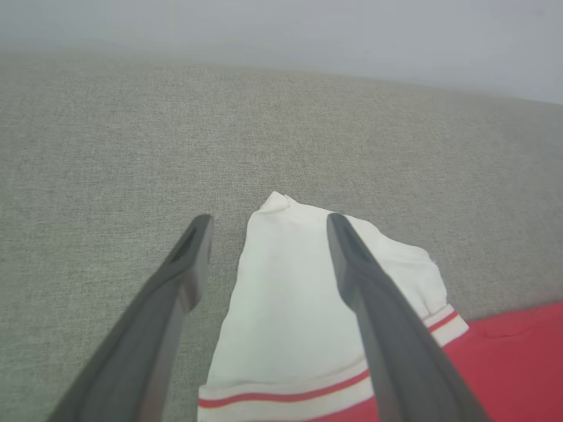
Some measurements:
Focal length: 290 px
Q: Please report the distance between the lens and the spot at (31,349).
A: 5.8 inches.
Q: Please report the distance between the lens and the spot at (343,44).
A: 17.6 inches.
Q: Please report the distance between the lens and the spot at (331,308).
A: 7.6 inches.
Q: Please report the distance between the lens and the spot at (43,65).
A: 9.7 inches.
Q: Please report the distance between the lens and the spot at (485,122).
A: 14.0 inches.
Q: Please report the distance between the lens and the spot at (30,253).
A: 6.6 inches.
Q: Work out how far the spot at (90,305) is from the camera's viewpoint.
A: Depth: 6.4 inches.
